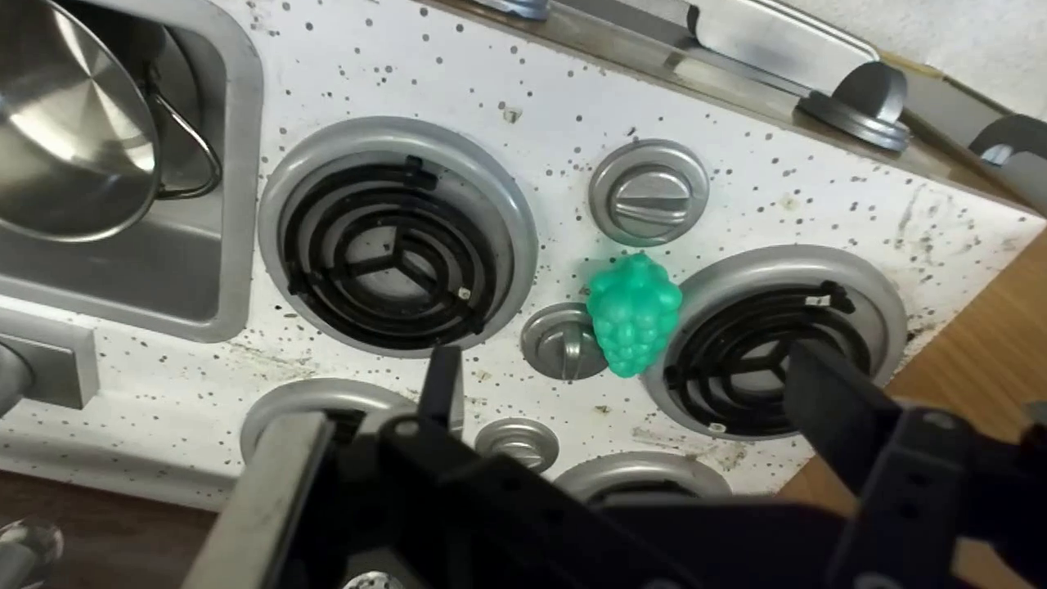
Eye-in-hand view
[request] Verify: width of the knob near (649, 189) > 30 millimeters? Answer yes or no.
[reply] yes
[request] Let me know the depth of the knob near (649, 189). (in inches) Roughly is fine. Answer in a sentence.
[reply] The camera sees the knob near (649, 189) at a depth of 10 inches.
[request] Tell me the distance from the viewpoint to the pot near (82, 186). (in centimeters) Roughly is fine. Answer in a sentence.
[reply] Along the camera's viewing axis, the pot near (82, 186) is 30 centimeters out.
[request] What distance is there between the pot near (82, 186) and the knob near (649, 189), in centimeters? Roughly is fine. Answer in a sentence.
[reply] The 3D distance between the pot near (82, 186) and the knob near (649, 189) comes to 27 centimeters.
